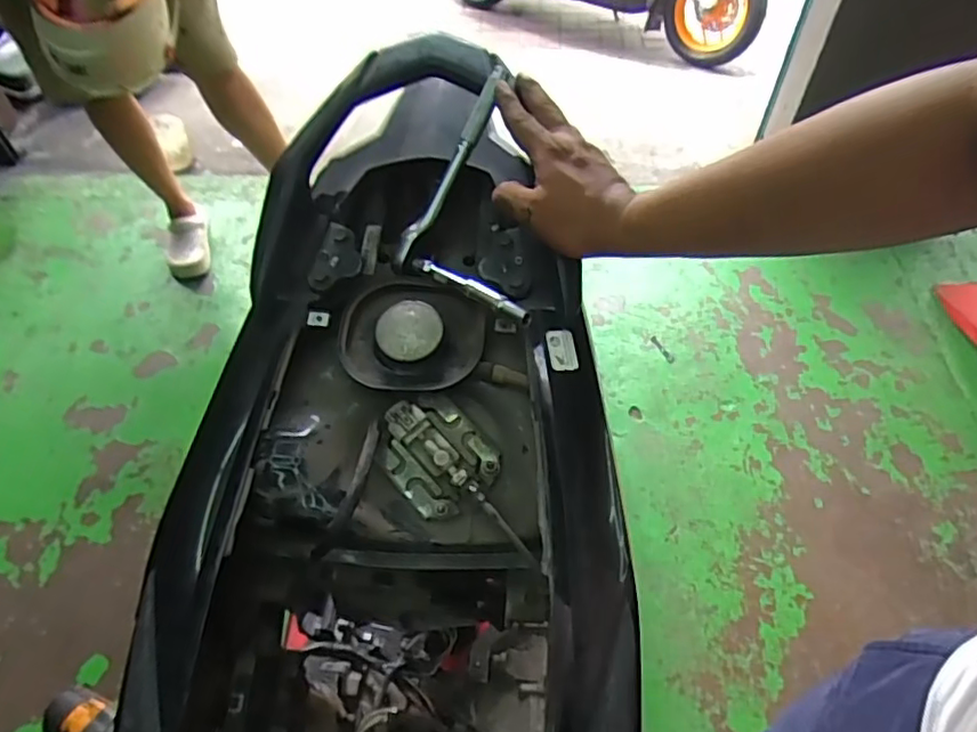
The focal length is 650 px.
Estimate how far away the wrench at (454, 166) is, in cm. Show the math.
Edges: (505, 66), (397, 269)
Real size across the line of sight ≈ 19.6 cm
Size in pixels = √((505 − 397)² + (269 − 66)²) = 230 px
Depth = focal length × real size / size in pixels = 650 × 19.6 / 230 = 55.4 cm
